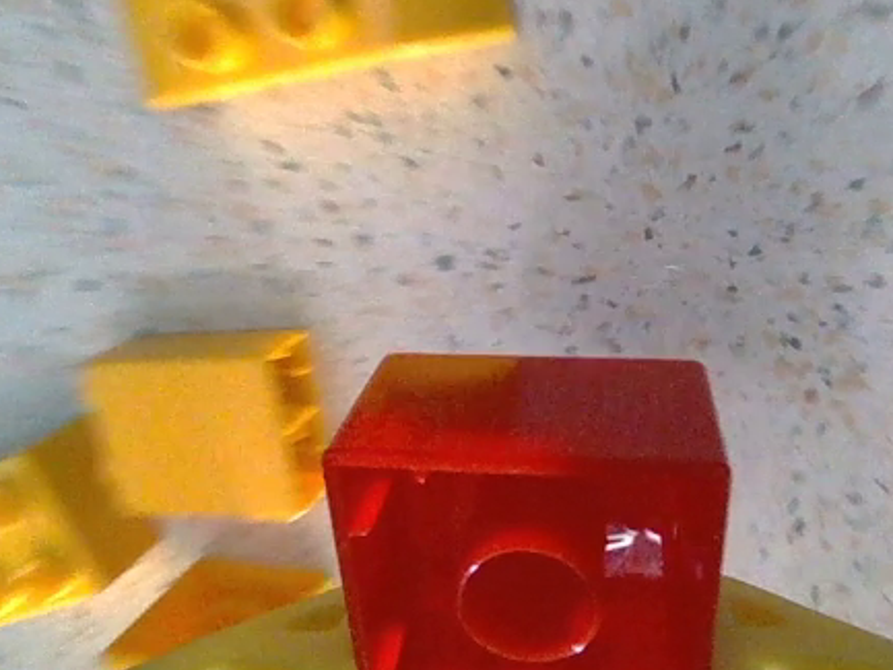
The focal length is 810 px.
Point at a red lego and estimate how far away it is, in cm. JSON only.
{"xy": [528, 508], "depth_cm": 6.5}
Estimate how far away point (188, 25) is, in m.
0.11
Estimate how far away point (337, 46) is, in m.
0.11
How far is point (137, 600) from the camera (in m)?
0.18
